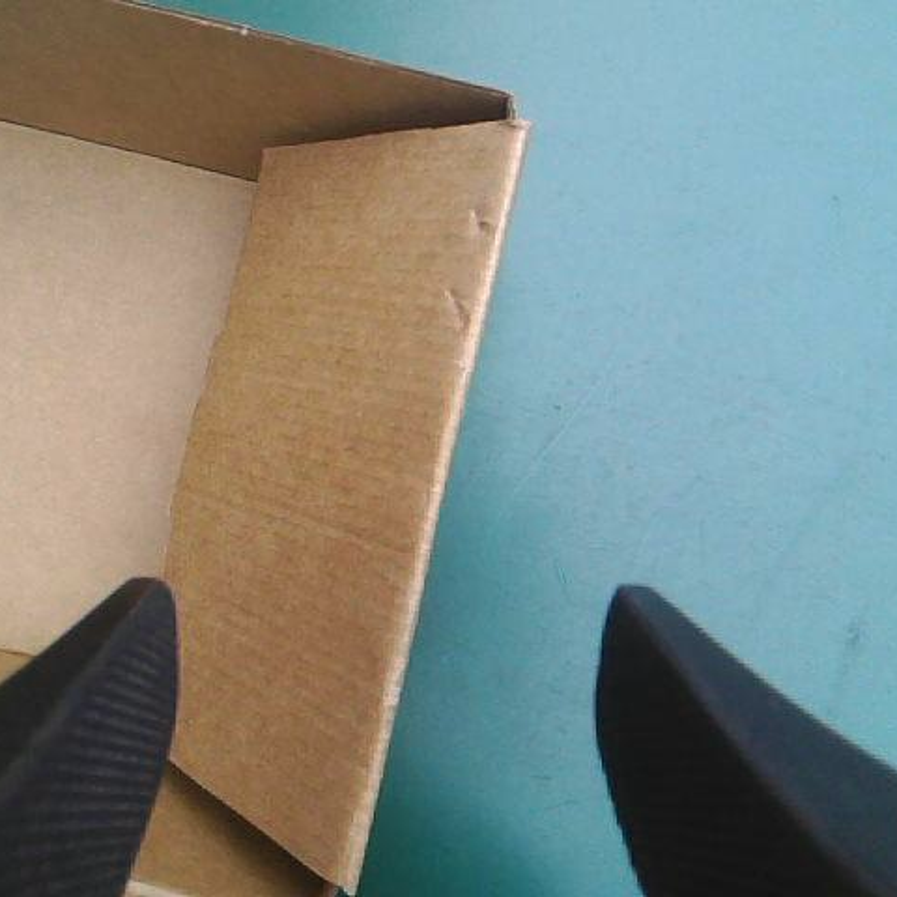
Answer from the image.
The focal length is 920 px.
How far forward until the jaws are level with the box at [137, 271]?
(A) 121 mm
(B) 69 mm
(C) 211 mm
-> (C) 211 mm
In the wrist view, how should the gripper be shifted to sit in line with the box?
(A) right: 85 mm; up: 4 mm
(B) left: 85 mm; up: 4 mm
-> (B) left: 85 mm; up: 4 mm
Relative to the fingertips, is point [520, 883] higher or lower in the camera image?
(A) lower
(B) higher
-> (A) lower
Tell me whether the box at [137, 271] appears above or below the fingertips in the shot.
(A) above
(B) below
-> (A) above
